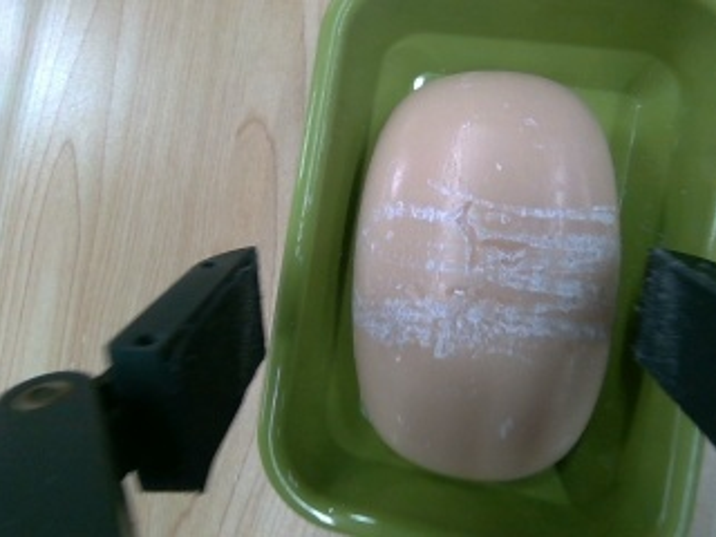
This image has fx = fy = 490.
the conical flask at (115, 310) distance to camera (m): Not in frame
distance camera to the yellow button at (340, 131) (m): No yellow button in this image
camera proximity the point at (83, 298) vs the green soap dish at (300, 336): green soap dish at (300, 336)
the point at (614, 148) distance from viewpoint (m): 0.115
